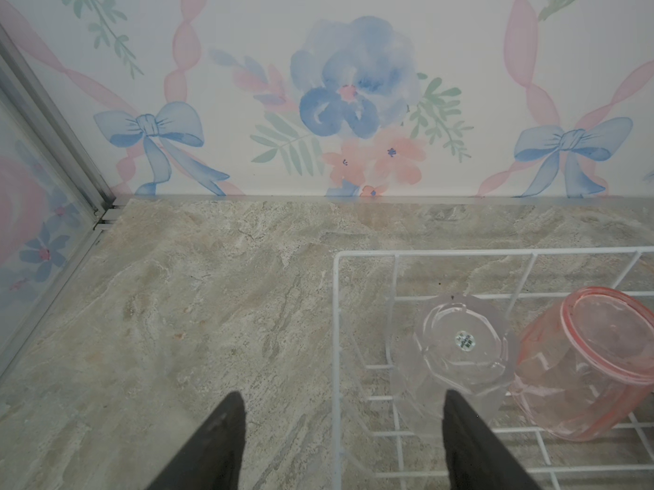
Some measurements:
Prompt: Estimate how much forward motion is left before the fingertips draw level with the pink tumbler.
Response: about 8.5 cm

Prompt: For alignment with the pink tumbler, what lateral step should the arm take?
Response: 16.4 cm to the right

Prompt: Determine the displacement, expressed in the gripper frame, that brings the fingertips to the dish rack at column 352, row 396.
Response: 1.1 cm to the right, 17.2 cm down and 13.2 cm forward

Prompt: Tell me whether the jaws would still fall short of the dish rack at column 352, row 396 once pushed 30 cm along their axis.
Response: no

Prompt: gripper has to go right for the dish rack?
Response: yes

